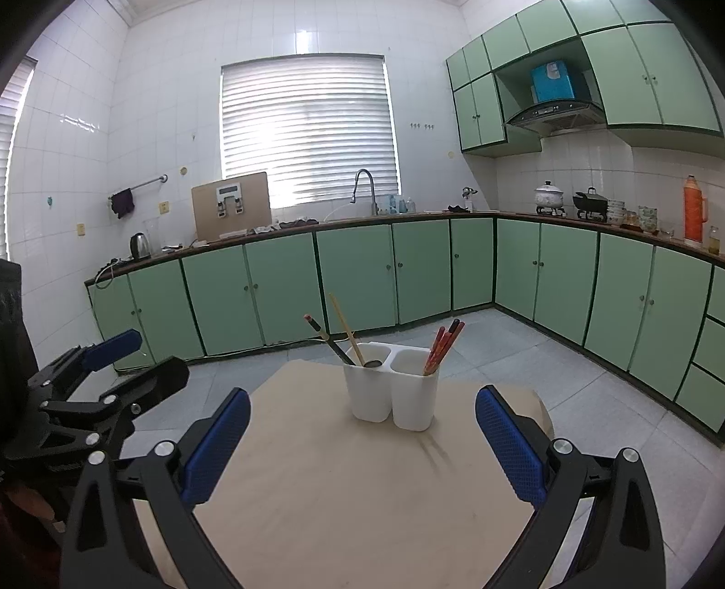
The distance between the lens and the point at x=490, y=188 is 99 inches.
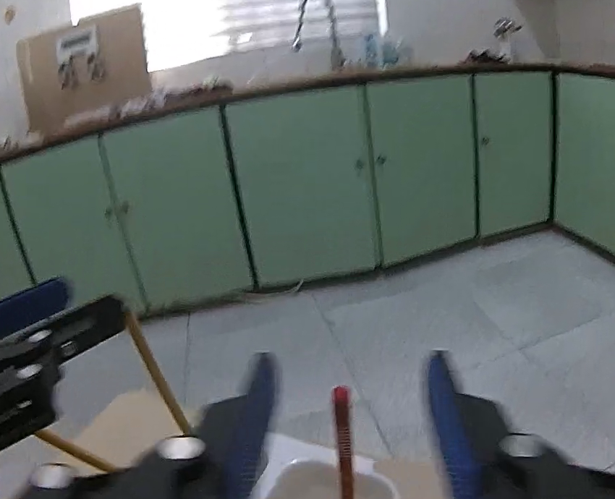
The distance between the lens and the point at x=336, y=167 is 61 inches.
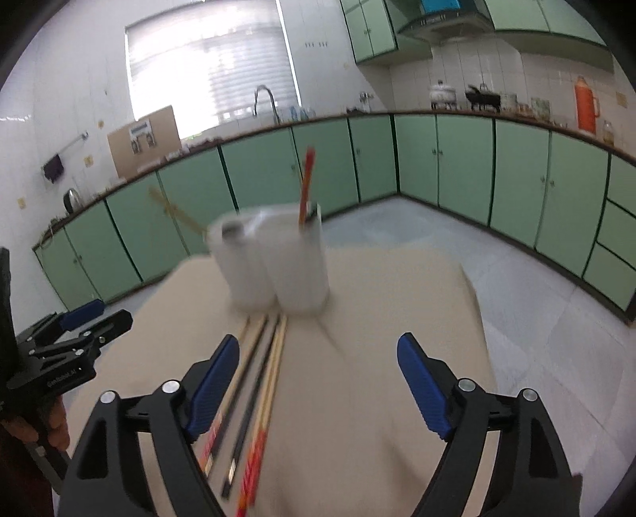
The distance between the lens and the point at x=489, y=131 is 38 inches.
